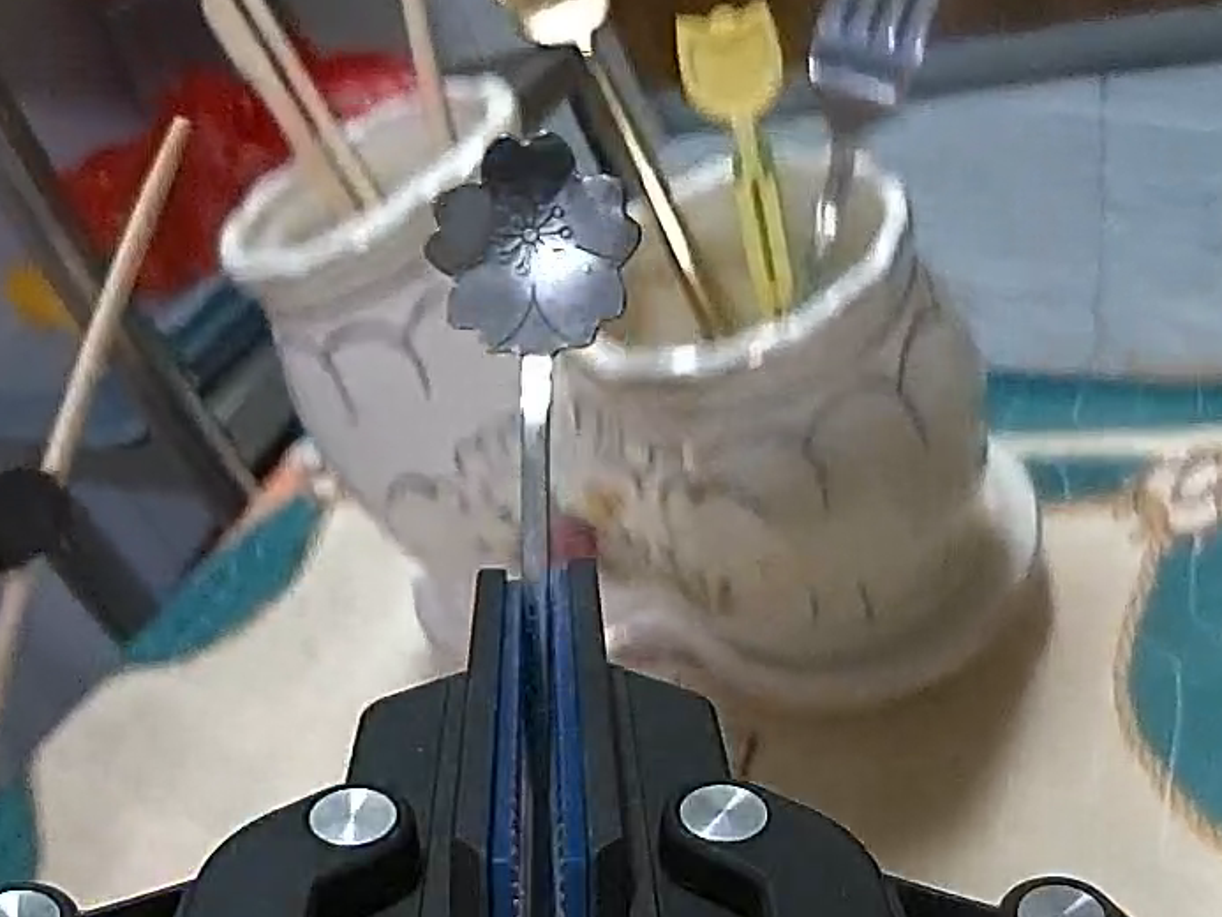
Question: Please tell me the depth of the white twin-compartment ceramic utensil holder @ x=715, y=480 as seen from the camera. (Unit: cm) Round it. Number only. Not visible? Then just say none.
Answer: 21

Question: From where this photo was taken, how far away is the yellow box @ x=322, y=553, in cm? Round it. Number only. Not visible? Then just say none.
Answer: none

